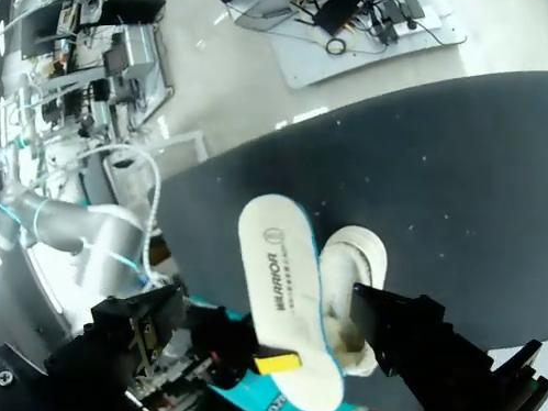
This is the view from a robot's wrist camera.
**What is the depth value of the spot at 196,292? Report lengths in cm. Number only.**
66.3

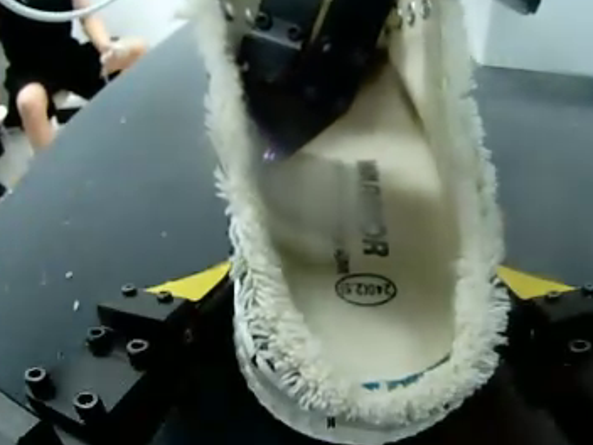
**What is the depth value of the spot at 162,17? Report lengths in cm. Number only.**
137.2

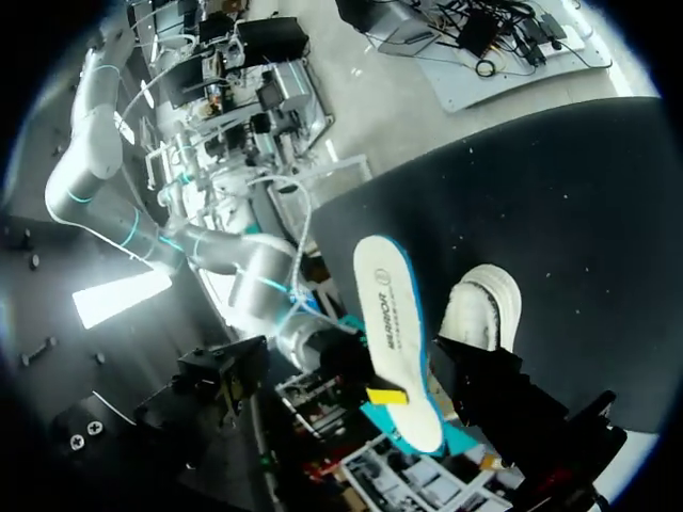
**What is the depth value of the spot at 463,305? Report lengths in cm. Number only.**
21.5

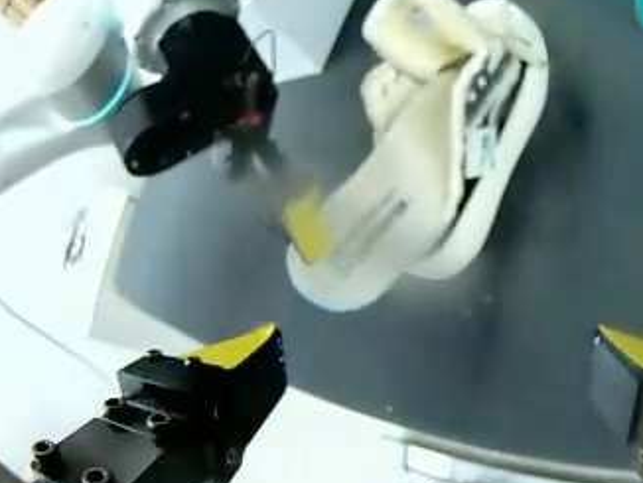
**What is the depth value of the spot at 162,62? Report lengths in cm. Number only.**
25.6

